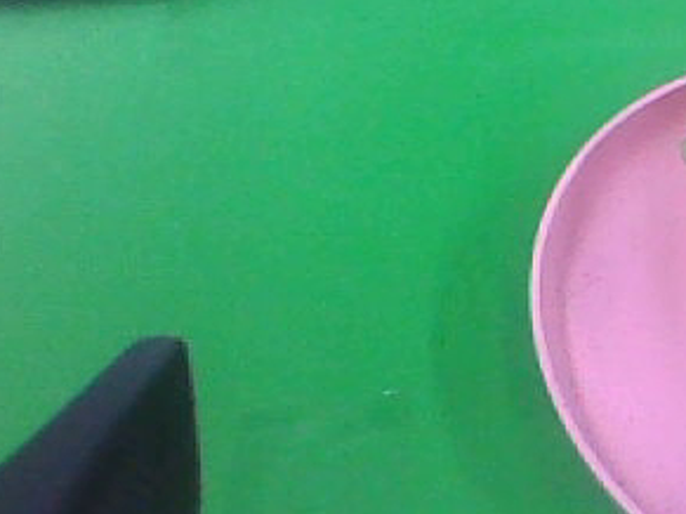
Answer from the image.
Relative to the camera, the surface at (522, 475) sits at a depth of 38.4 centimetres.
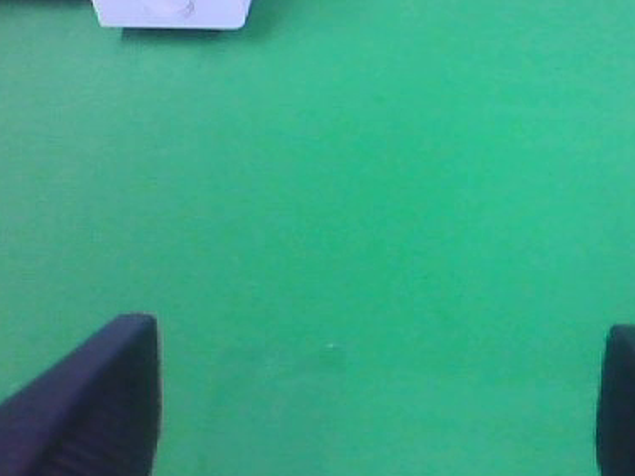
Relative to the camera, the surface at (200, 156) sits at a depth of 47.3 centimetres.
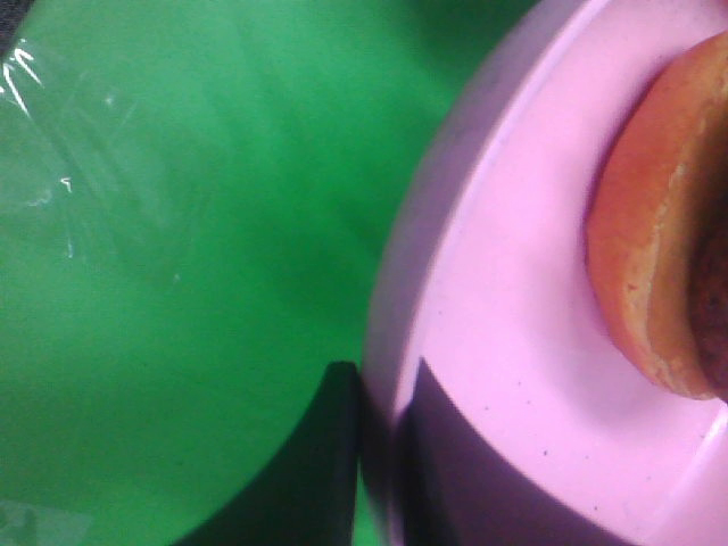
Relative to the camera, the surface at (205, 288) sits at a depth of 22.2 centimetres.
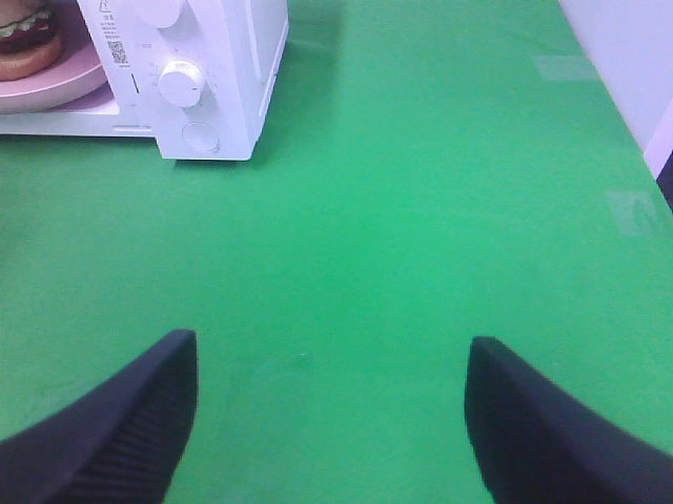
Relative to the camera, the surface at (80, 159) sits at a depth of 55.3 centimetres.
